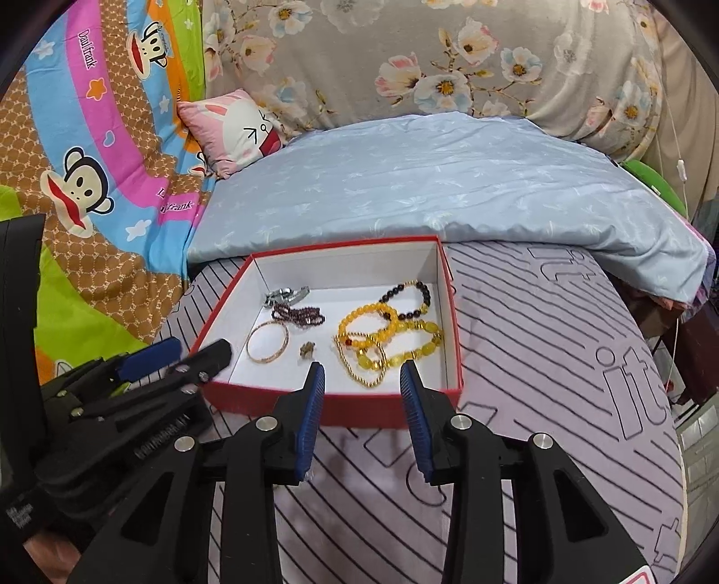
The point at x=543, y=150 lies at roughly 0.62 metres from the camera.
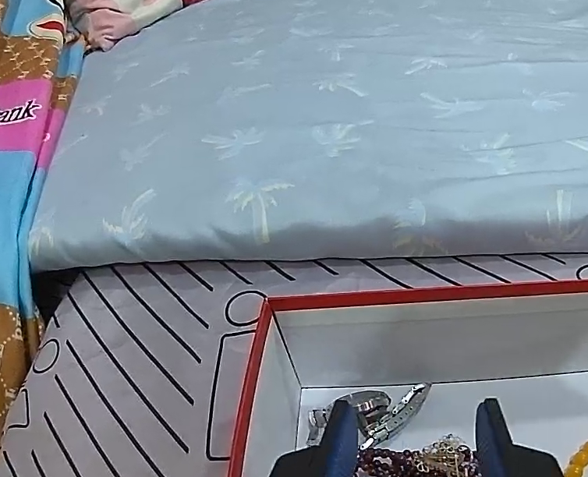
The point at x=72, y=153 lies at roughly 0.40 metres from the camera.
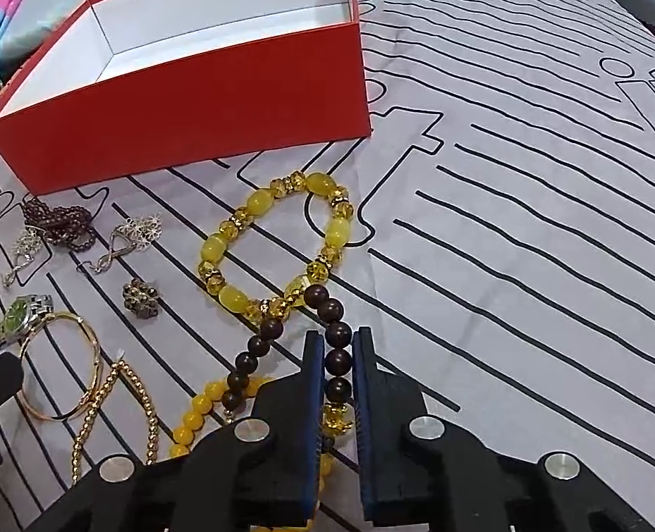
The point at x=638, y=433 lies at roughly 0.12 metres from the camera.
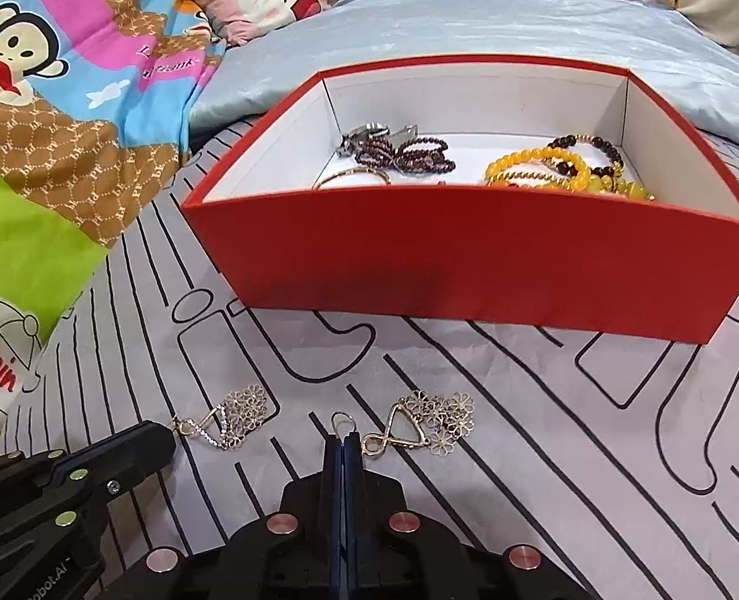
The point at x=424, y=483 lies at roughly 0.12 metres from the camera.
